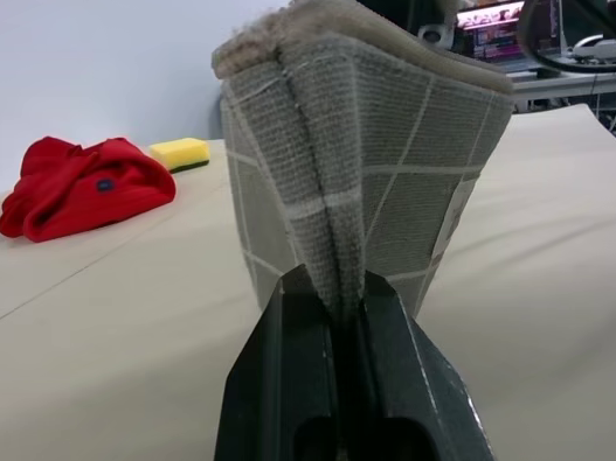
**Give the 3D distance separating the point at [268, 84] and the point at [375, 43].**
Around 2.2 cm, point to point.

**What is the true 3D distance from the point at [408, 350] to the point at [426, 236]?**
8.1 cm

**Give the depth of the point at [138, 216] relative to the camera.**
The point at [138, 216] sits about 45.4 cm away.

